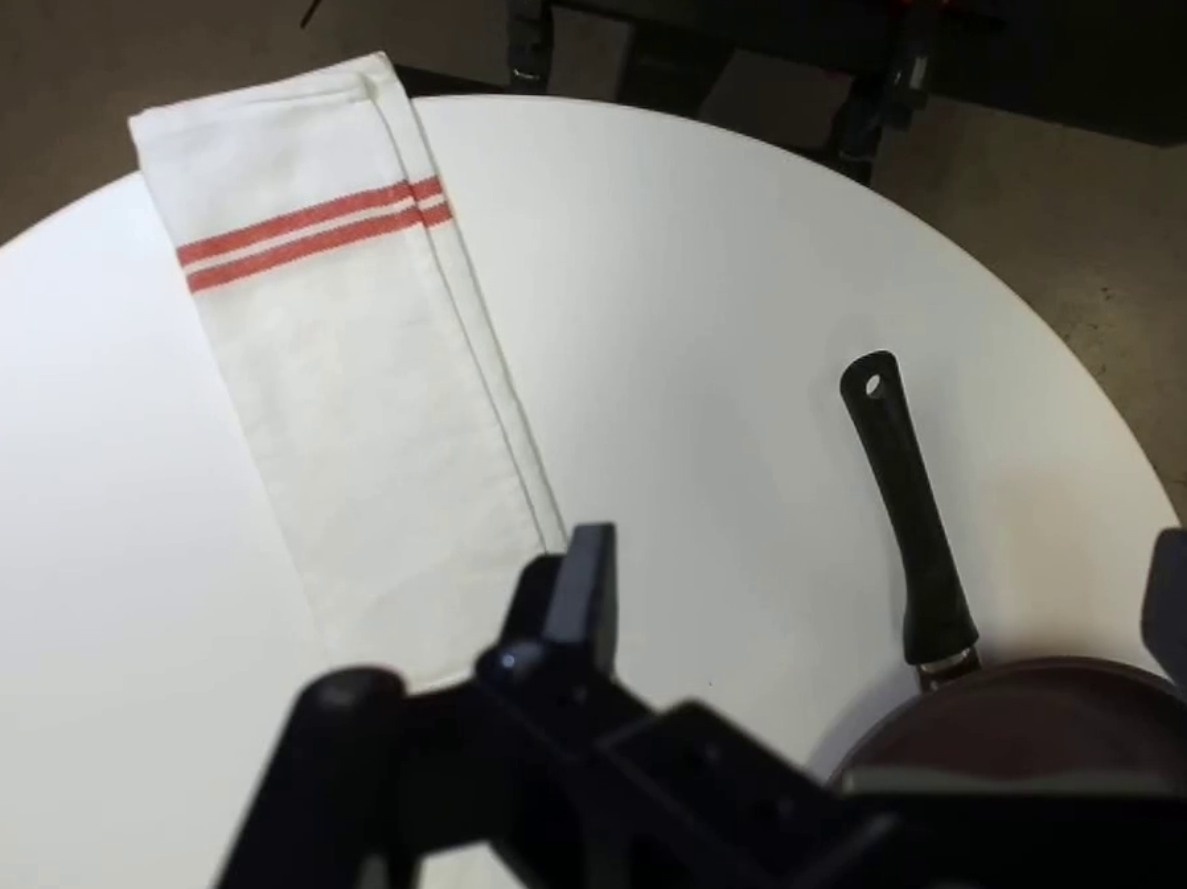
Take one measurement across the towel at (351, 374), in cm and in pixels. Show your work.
Physical size ≈ 13.8 cm
Opposite edges: (239, 418), (488, 322)
Size in the image = √((488 − 239)² + (418 − 322)²) = 267 px
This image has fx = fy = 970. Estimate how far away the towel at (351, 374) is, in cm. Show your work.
Depth = focal length × physical size / size in the image = 970 × 13.8 / 267 = 50.1 cm
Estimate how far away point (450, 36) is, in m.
1.277
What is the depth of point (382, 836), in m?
0.089
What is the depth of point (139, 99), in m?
1.259
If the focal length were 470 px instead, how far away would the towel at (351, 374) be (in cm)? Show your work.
Depth = focal length × physical size / size in the image = 470 × 13.8 / 267 = 24.3 cm
